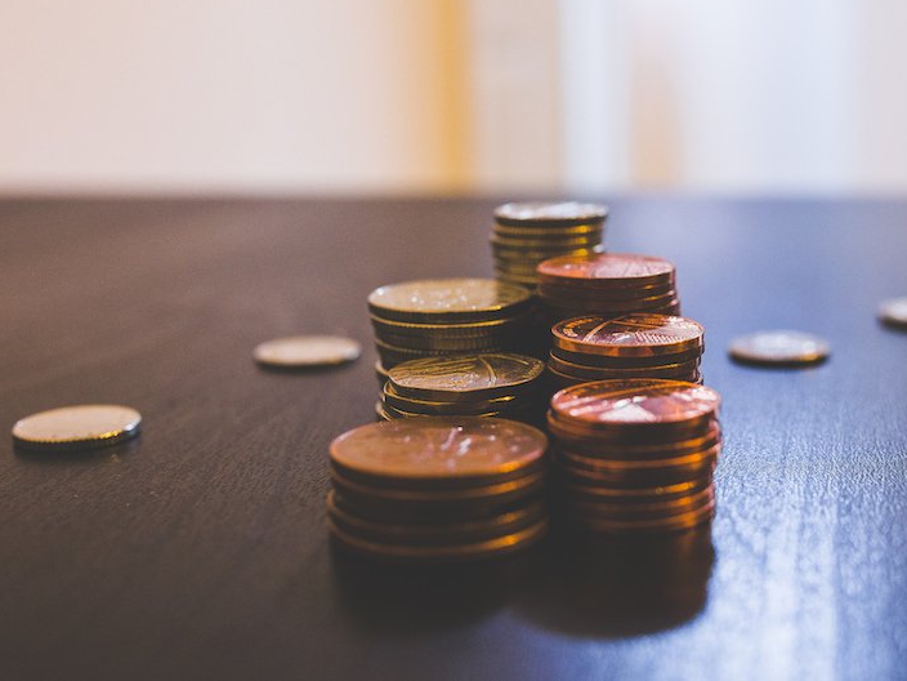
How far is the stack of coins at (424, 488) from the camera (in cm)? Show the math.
Opposite edges: (327, 492), (546, 491)
Real span ≈ 2.3 cm
Span in pixels = √((546 − 327)² + (492 − 491)²) = 219 px
Focal length ≈ 1580 px
Distance from the camera = focal length × real span ÷ span in pixels = 1580 × 2.3 ÷ 219 = 16.6 cm
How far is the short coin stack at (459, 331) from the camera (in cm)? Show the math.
Opposite edges: (373, 335), (532, 302)
Real span ≈ 2.2 cm
Span in pixels = √((532 − 373)² + (335 − 302)²) = 162 px
Distance from the camera = focal length × real span ÷ span in pixels = 1580 × 2.2 ÷ 162 = 21.5 cm
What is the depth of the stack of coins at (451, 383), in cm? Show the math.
Opposite edges: (382, 385), (544, 387)
Real span ≈ 2.0 cm
Span in pixels = √((544 − 382)² + (387 − 385)²) = 162 px
Distance from the camera = focal length × real span ÷ span in pixels = 1580 × 2.0 ÷ 162 = 19.5 cm
